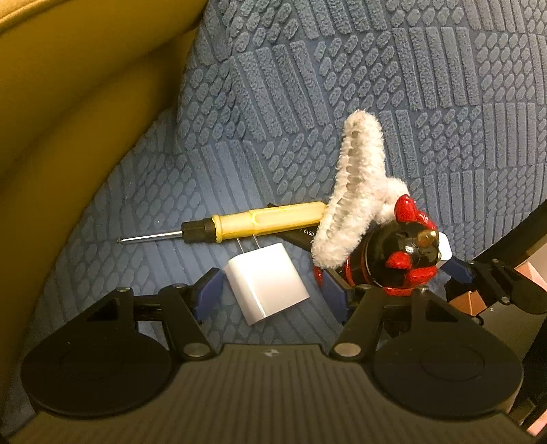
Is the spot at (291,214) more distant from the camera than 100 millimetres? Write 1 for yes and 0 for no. 1
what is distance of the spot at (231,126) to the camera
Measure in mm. about 188 millimetres
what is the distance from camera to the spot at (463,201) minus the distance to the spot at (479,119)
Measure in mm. about 45 millimetres
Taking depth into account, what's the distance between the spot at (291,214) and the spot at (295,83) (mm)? about 97 millimetres
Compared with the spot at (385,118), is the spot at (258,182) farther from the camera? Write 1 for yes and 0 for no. 1
